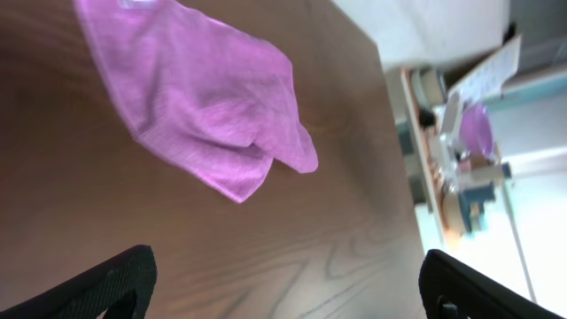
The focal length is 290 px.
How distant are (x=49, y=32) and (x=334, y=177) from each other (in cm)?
41.0

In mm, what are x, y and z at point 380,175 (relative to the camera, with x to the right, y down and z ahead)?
(231, 39, 701)

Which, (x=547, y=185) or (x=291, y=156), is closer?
(x=291, y=156)

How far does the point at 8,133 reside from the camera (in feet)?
0.559

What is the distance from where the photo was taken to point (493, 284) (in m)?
0.069

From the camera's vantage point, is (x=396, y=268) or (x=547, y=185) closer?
(x=396, y=268)

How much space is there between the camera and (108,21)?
8.90 inches

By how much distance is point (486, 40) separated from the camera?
4.197ft

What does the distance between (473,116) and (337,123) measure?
1424 millimetres

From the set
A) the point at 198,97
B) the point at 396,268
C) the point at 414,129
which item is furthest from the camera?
the point at 414,129

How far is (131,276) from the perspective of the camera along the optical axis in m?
0.082

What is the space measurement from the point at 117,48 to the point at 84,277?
21.2 cm

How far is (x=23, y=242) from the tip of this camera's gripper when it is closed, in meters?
0.168

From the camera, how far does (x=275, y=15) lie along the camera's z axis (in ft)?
1.502

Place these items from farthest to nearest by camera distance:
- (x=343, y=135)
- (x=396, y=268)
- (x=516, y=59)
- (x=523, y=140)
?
1. (x=523, y=140)
2. (x=516, y=59)
3. (x=396, y=268)
4. (x=343, y=135)

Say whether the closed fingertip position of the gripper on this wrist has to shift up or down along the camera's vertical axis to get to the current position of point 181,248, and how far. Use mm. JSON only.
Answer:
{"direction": "down", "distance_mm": 42}

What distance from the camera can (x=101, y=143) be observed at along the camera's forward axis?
21.1 centimetres

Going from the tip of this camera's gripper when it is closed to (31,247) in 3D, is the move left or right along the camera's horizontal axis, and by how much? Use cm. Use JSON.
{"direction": "left", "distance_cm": 14.9}

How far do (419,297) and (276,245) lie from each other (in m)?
0.606

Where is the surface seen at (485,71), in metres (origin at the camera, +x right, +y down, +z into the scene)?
(1.035, -0.459, 1.473)

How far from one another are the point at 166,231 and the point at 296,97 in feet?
0.968

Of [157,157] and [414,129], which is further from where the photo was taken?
[414,129]

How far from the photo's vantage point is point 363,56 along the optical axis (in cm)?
80.1

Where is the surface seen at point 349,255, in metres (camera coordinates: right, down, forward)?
(0.108, 0.161, 0.486)

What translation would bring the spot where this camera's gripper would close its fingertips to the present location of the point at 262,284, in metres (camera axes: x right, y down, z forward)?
(-0.024, 0.102, 0.216)

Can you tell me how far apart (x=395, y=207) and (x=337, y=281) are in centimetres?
37.6

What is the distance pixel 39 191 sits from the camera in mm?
176
